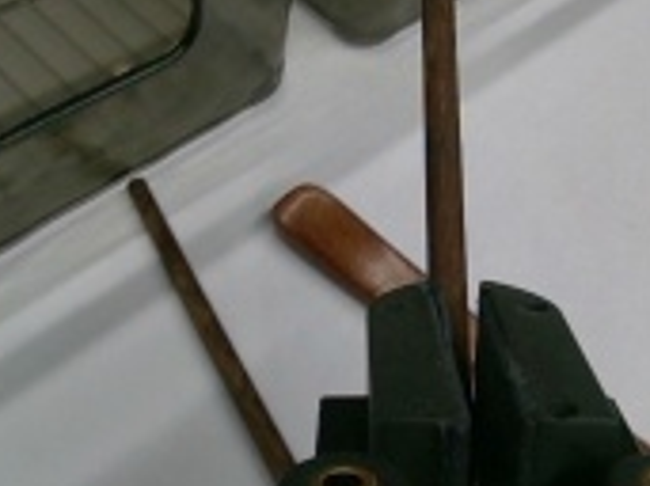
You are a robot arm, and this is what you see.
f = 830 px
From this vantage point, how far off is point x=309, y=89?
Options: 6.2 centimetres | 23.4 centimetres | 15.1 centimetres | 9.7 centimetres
23.4 centimetres
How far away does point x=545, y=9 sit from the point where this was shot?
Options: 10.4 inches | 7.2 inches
10.4 inches
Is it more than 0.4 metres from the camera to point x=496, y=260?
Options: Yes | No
No
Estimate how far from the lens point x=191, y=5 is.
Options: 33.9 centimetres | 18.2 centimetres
18.2 centimetres
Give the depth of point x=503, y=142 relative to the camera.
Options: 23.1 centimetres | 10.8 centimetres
23.1 centimetres
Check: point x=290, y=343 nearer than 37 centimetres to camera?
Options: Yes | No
Yes
